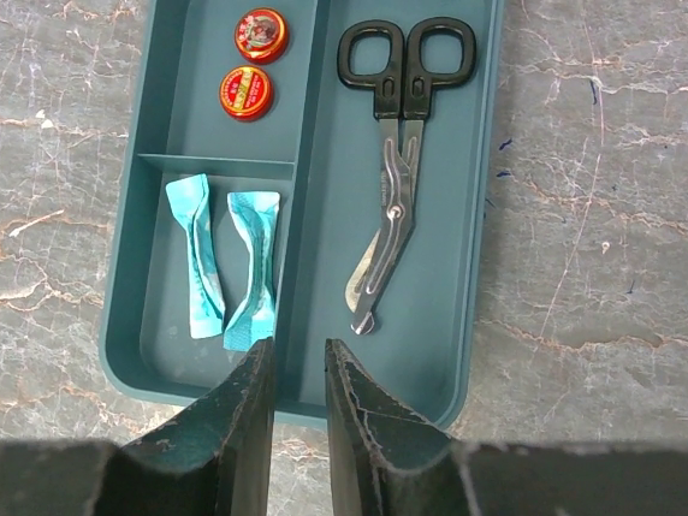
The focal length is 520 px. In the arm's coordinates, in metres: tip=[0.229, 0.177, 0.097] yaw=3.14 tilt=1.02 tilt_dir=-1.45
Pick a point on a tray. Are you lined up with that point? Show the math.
Tray: pixel (304, 153)
Going straight down, the gripper lands at: (338, 350)
Offset right in the image ≈ -0.012 m
Offset up in the image ≈ 0.088 m
Image right, in the arm's axes = (cos(yaw), sin(yaw)) = (cos(3.14), sin(3.14)) = (-1.000, 0.002)
Image up, in the arm's axes = (-sin(yaw), cos(yaw)) = (-0.002, -1.000)
Move = offset right × image right + offset up × image up = -0.012 × (-1.000, 0.002) + 0.088 × (-0.002, -1.000) = (0.012, -0.088) m
Target = tip + move = (0.229, 0.177) + (0.012, -0.088) = (0.241, 0.089) m
Distance to move = √(0.012² + (-0.088)²) = 0.089 m
Lined up (within 0.02 m)? 0.089 ≥ 0.02, so no
